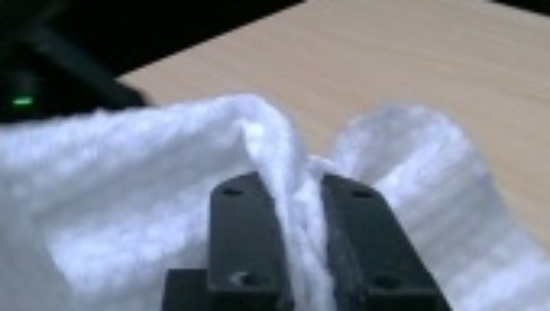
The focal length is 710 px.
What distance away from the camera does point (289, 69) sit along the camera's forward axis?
1.700 ft

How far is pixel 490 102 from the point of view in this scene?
45.2 centimetres

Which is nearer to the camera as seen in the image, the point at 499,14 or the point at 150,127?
the point at 150,127

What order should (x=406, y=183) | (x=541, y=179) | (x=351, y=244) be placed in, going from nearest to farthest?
(x=351, y=244), (x=406, y=183), (x=541, y=179)

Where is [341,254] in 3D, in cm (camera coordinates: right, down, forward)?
(0.8, 1.3, 9.0)

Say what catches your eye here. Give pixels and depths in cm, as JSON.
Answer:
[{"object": "white wipe", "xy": [101, 228], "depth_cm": 12.3}]

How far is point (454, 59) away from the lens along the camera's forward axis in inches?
19.88

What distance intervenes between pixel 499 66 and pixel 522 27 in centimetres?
6.7

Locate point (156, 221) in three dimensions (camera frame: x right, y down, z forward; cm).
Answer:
(-2.2, 1.2, 12.7)

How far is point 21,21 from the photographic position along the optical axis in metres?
0.123

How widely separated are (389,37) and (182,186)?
44.1 centimetres

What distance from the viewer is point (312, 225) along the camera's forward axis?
10.4 cm

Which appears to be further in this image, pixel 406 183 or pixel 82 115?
pixel 82 115

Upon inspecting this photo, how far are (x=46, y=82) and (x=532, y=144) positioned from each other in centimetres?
31.5

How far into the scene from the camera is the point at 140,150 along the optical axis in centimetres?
12.7

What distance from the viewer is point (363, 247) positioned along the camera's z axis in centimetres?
8.7

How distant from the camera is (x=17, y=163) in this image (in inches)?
4.59
